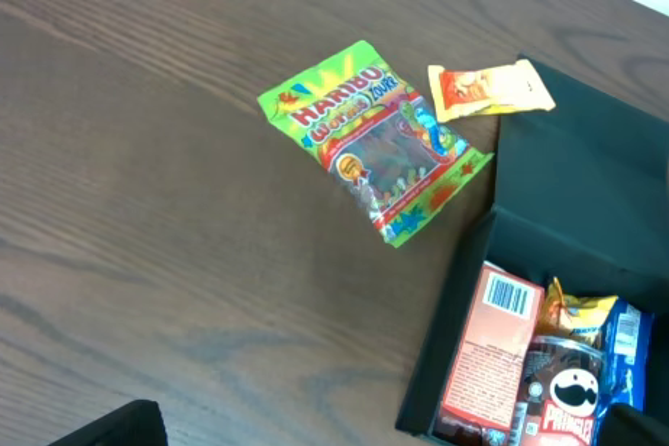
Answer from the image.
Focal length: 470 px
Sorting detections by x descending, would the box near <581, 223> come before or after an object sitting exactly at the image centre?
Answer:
before
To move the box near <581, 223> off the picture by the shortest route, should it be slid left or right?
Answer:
right
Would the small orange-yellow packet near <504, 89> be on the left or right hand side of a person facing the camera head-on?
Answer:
left
